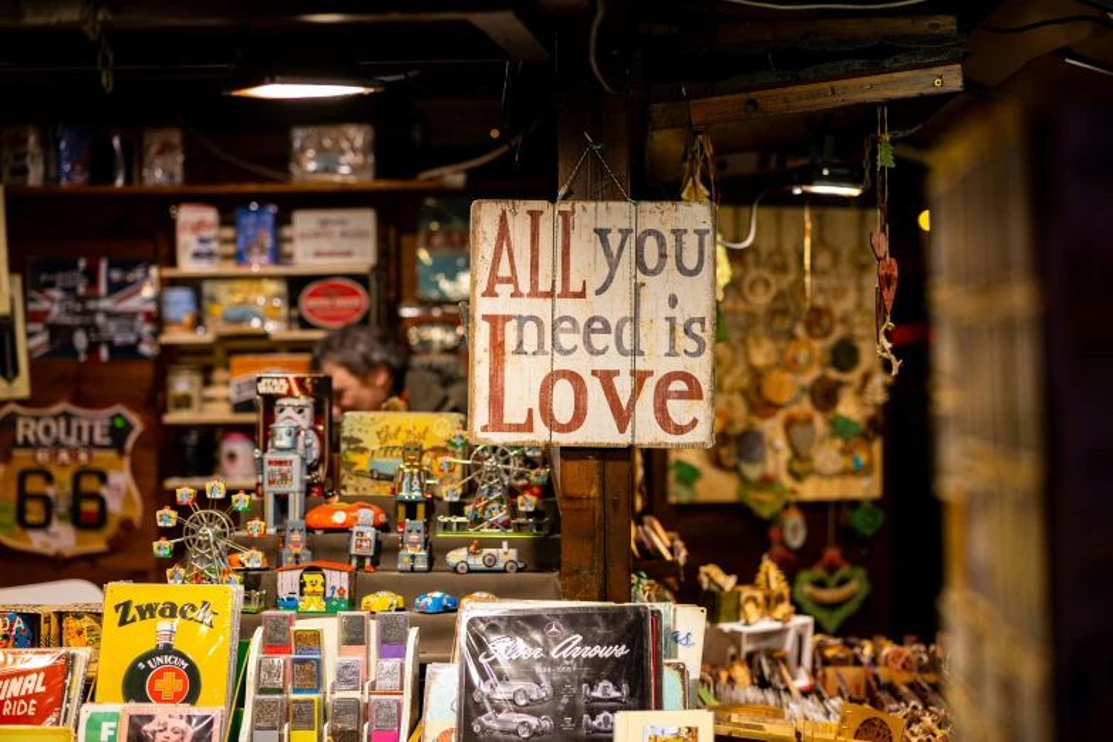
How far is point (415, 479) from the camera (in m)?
3.920
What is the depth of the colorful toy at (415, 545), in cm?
377.0
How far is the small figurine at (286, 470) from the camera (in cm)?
390.4
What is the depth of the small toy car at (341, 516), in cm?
388.1
